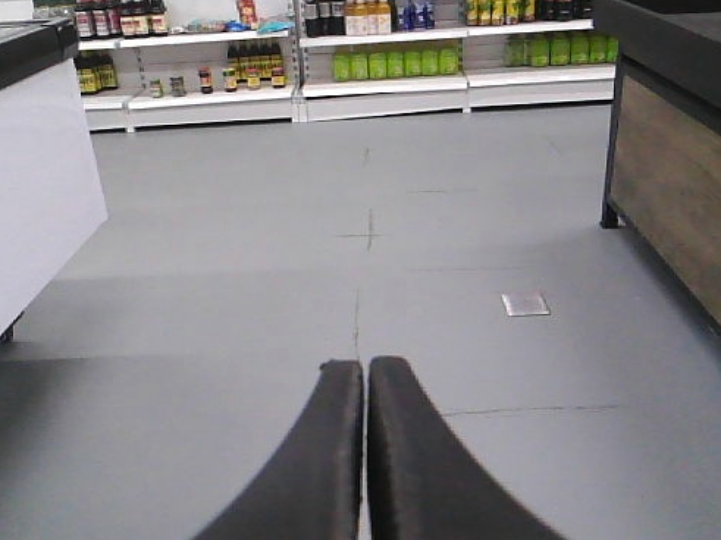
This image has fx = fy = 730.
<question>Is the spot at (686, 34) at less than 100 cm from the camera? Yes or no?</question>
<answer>No.</answer>
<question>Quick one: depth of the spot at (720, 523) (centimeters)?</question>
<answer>132.2 cm.</answer>
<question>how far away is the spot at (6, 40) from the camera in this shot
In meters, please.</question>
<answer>1.437 m.</answer>
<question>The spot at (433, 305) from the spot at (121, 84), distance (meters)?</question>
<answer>2.949 m.</answer>
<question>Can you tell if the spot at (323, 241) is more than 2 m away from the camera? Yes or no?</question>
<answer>Yes.</answer>
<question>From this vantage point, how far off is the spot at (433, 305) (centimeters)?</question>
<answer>206.3 cm.</answer>
